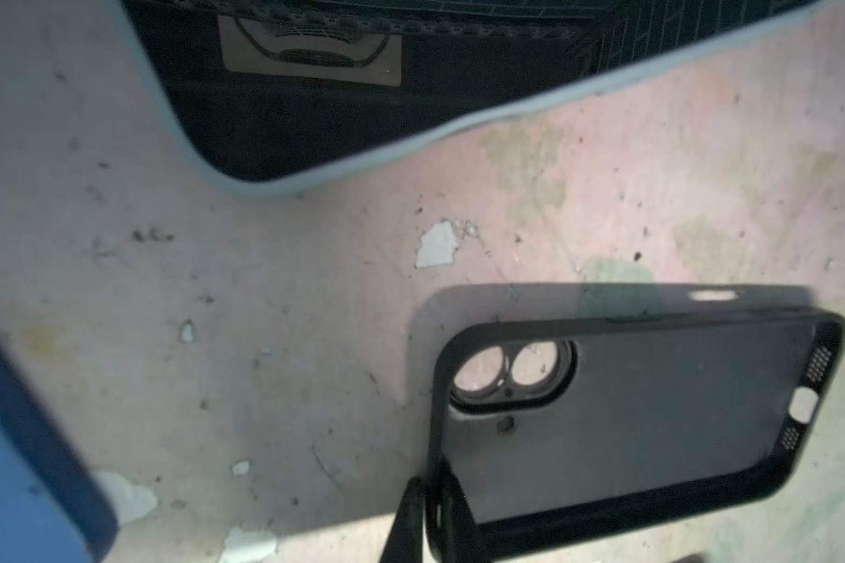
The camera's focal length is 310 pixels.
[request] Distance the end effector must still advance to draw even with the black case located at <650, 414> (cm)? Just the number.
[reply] 2.1
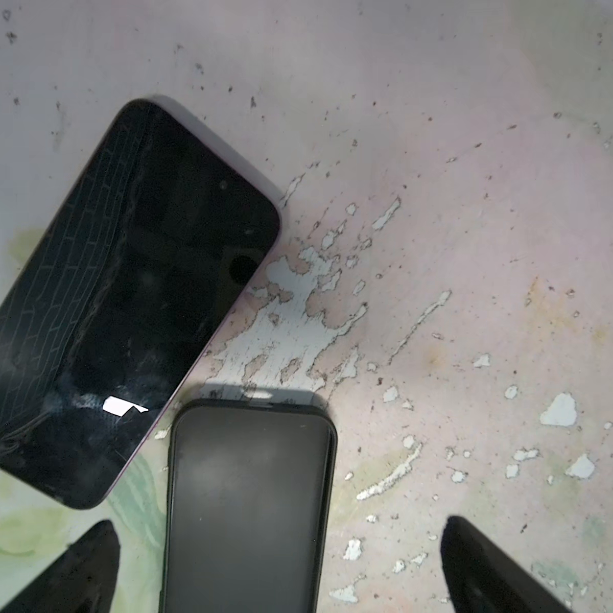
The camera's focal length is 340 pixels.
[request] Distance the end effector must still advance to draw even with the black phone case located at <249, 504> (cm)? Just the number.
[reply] 5.0
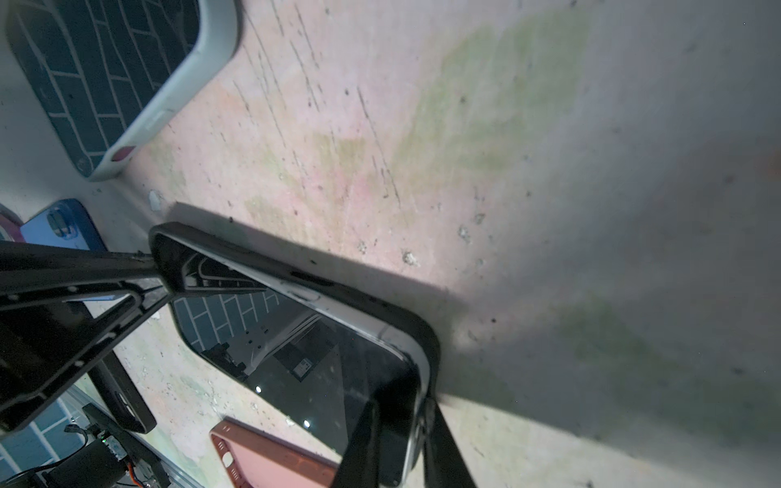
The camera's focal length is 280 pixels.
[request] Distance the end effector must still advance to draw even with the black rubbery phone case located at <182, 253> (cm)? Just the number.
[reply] 5.2
